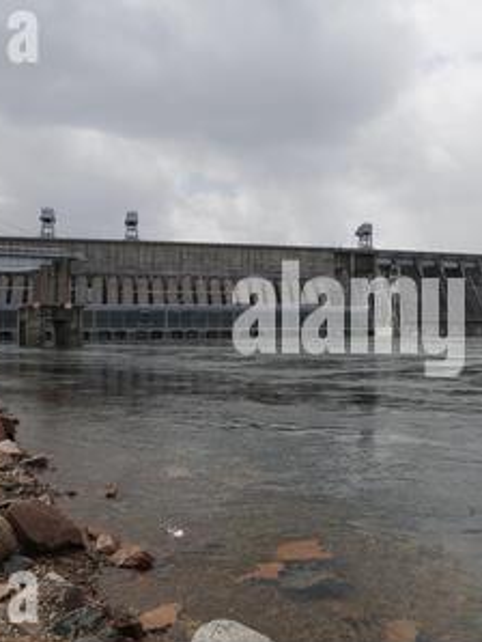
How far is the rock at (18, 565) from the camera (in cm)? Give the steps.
Edges: (3, 567), (33, 561)
Actual span ≈ 29.7 cm
Apparent span = sqrt((33 - 3)^2 + (567 - 561)^2) = 31 px
Focal length ≈ 770 px
Distance from the camera = focal length * actual span / apparent span = 770 * 29.7 / 31 = 737.7 cm
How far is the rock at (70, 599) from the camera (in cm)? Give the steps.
Edges: (58, 599), (86, 599)
Actual span ≈ 23.2 cm
Apparent span = 86 - 58 = 28 px
Distance from the camera = focal length * actual span / apparent span = 770 * 23.2 / 28 = 638.0 cm
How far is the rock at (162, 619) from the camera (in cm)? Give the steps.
Edges: (141, 627), (181, 608)
Actual span ≈ 37.3 cm
Apparent span = sqrt((181 - 141)^2 + (627 - 608)^2) = 44 px
Distance from the camera = focal length * actual span / apparent span = 770 * 37.3 / 44 = 652.7 cm
